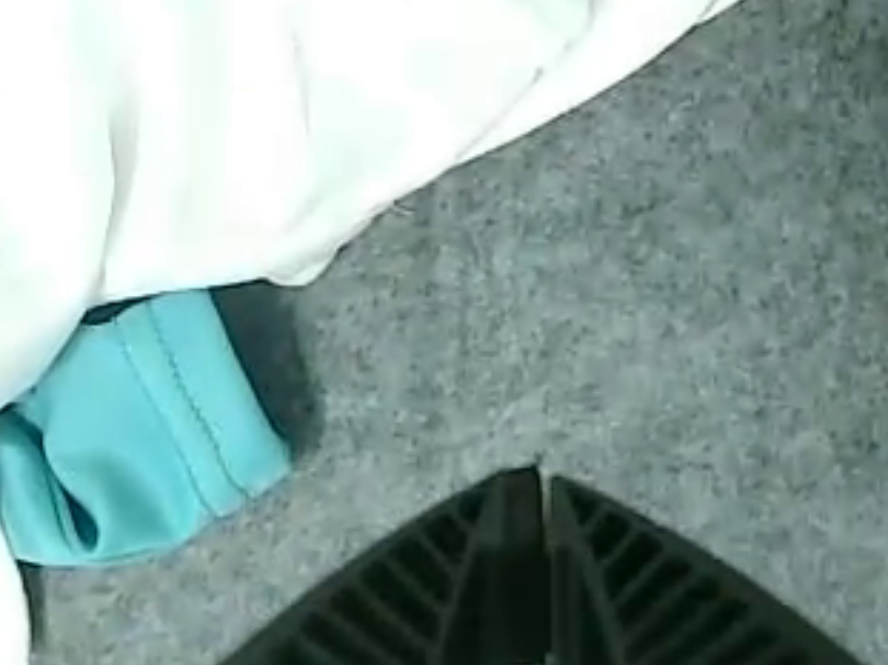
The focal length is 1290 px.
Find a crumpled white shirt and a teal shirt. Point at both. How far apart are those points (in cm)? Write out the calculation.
Crumpled white shirt: pixel (49, 87), depth ≈ 22.4 cm
Teal shirt: pixel (135, 452), depth ≈ 24.4 cm
Gap across the image ≈ 6.6 cm
Depth gap = 24.4 - 22.4 = 2.0 cm
Total distance = √(gap across the image² + depth gap²) = √(6.6² + 2.0²) = 6.9 cm
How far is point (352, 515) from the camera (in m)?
0.26
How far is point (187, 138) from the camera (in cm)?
23.0
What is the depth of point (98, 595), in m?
0.26
